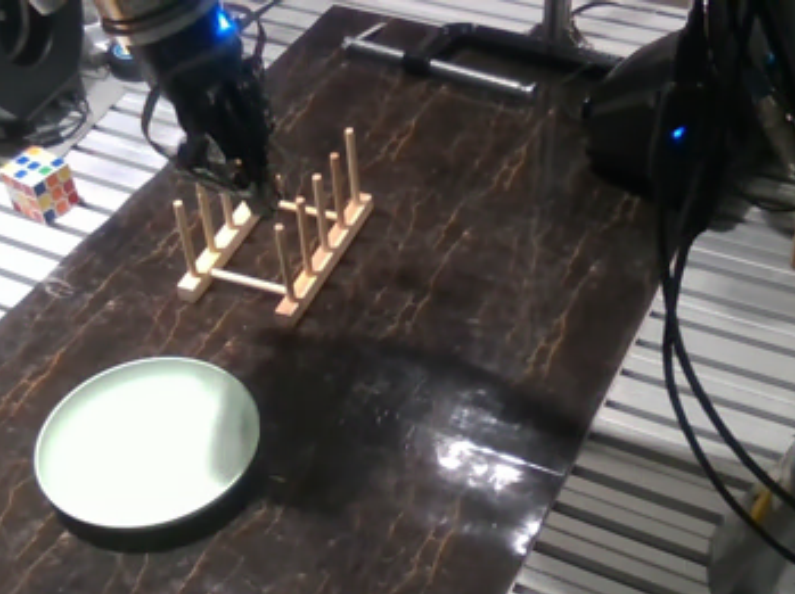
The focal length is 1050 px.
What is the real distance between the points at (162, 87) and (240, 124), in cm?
6.6
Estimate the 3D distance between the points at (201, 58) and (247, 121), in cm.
8.4
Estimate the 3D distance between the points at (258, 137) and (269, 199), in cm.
4.7
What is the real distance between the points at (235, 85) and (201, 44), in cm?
6.3
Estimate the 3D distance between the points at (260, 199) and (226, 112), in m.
0.084
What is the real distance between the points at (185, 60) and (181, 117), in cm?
4.7
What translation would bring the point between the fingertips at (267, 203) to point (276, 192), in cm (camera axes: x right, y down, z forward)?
0.8, -0.8, -0.5
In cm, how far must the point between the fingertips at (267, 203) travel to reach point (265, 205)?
1.8
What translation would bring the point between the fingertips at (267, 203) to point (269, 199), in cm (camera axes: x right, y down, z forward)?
0.4, 0.0, -1.9
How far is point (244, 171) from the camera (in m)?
0.789
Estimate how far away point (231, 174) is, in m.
0.764
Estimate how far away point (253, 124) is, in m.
0.783
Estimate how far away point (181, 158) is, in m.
0.738
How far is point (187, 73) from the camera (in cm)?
70.9
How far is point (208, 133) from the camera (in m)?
0.743
